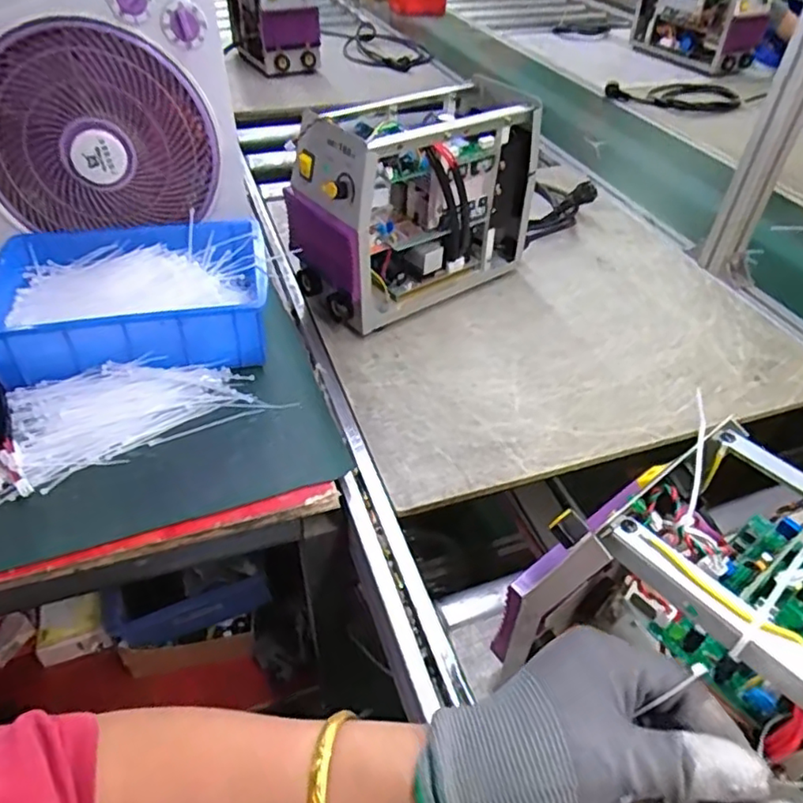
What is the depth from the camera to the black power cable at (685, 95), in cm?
155.8
